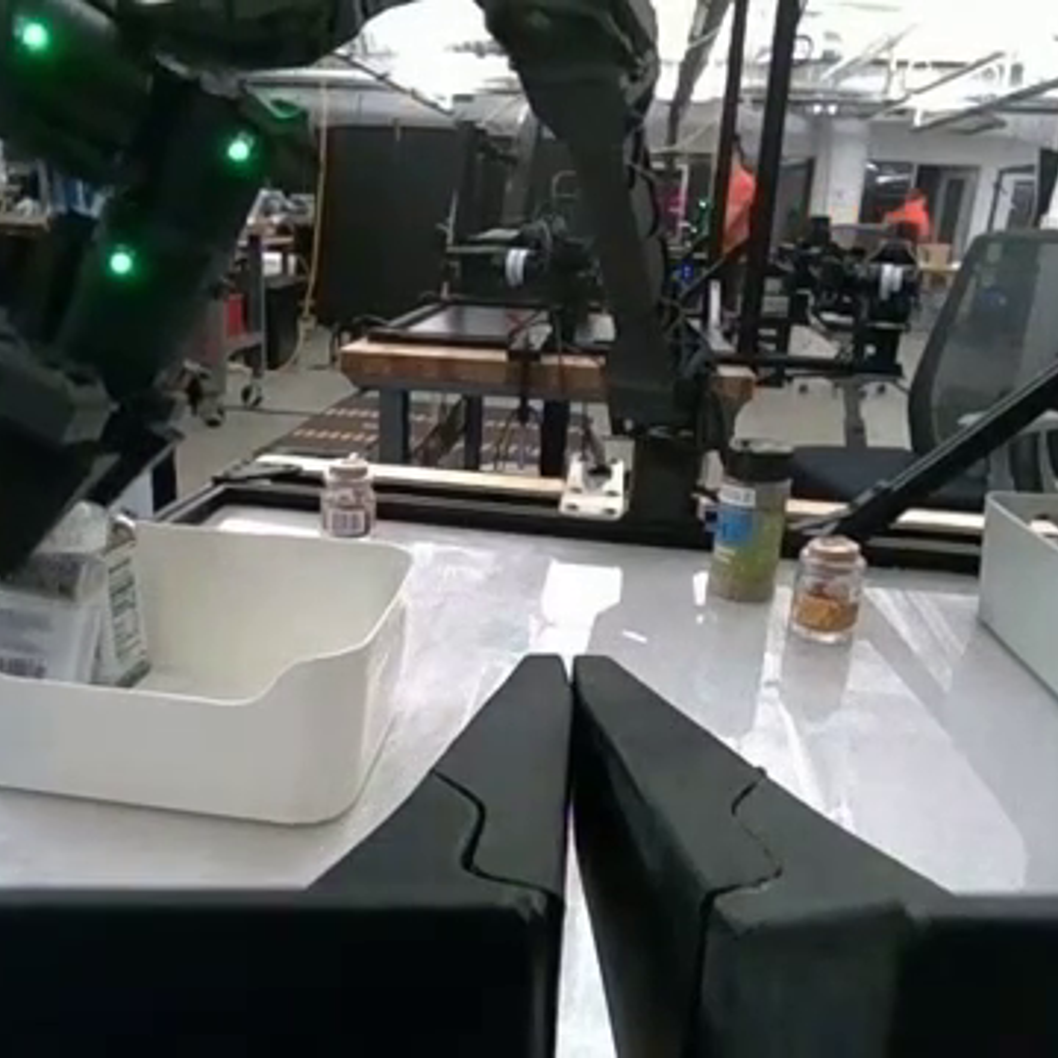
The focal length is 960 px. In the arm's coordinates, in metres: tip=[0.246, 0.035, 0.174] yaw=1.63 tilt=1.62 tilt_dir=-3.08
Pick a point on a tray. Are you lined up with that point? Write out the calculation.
Tray: at (204, 742)
Spot straight below the gripper: below the image
Error right in the image ≈ -0.119 m
Error up in the image ≈ 0.231 m
Image right, in the arm's axes = (cos(yaw), sin(yaw)) = (cos(1.63), sin(1.63)) = (-0.059, 0.998)
Image up, in the arm's axes = (-sin(yaw), cos(yaw)) = (-0.998, -0.059)
Move = error right × image right + error up × image up = -0.119 × (-0.059, 0.998) + 0.231 × (-0.998, -0.059) = (-0.224, -0.132) m
New position = tip + move = (0.246, 0.035) + (-0.224, -0.132) = (0.022, -0.097) m
Length of the move = √((-0.224)² + (-0.132)²) = 0.260 m
Lined up (within 0.02 m)? 0.260 ≥ 0.02, so no
